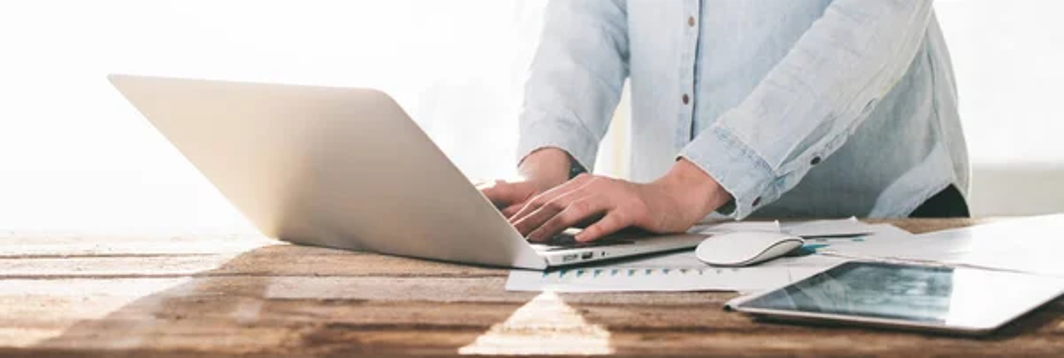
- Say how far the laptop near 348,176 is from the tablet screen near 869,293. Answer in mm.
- 423 mm
